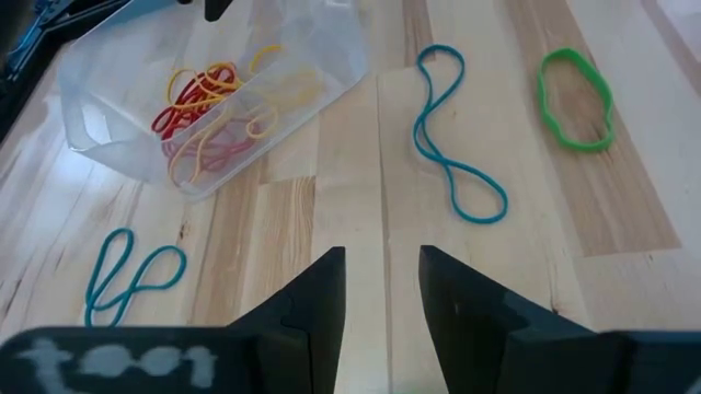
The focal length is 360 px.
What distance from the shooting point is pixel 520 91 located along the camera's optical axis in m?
0.22

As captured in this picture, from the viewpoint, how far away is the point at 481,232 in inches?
7.27

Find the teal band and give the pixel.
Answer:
(446,161)

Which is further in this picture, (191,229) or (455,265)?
(191,229)

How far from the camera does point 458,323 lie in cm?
7.7

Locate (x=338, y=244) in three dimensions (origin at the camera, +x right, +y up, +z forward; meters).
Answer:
(-0.008, -0.026, 0.208)

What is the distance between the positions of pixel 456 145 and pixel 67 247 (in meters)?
0.31

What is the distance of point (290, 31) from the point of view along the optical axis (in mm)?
326

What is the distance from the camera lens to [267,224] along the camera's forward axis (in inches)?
9.10

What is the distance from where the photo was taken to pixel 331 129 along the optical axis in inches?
9.94

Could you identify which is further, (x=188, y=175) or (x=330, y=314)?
(x=188, y=175)

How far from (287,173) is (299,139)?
2.9 centimetres

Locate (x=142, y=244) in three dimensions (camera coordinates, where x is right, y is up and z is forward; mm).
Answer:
(-155, -32, 259)

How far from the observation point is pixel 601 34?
218 millimetres

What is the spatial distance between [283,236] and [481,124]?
0.461ft

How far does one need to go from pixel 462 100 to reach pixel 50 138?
0.43 metres

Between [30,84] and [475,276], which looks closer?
[475,276]

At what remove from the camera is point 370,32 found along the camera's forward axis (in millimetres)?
290
